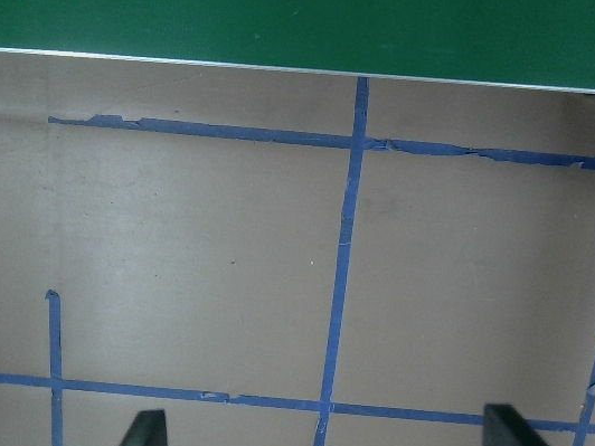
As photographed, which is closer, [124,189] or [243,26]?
[243,26]

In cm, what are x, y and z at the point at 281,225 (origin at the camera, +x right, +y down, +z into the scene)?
(-1.4, 0.2, 43.5)

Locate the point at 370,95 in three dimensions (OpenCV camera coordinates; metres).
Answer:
(0.058, -0.101, 0.412)

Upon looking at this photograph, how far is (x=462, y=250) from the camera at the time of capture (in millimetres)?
440

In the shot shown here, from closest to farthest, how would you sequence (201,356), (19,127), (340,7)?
1. (340,7)
2. (19,127)
3. (201,356)

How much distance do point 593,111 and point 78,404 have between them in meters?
0.510

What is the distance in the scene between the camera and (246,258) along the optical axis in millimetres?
441

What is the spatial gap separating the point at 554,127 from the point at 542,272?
121 mm

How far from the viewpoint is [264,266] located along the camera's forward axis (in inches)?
17.42

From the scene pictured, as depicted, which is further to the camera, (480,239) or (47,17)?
(480,239)

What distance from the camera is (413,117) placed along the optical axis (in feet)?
1.364

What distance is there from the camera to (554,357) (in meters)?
0.461

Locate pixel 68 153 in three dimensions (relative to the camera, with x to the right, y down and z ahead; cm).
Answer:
(-18.8, -5.7, 42.2)

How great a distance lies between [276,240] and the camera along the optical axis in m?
0.438

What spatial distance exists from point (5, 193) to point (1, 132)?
0.168ft

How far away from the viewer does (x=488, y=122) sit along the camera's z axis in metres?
0.417

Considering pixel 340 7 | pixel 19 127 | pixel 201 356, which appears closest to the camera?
pixel 340 7

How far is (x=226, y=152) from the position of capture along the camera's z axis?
0.422 meters

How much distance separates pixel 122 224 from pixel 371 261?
0.214m

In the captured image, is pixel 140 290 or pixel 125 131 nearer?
pixel 125 131

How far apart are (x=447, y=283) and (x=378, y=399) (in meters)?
0.124

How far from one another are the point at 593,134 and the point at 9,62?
0.470 m

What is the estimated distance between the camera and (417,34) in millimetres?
333
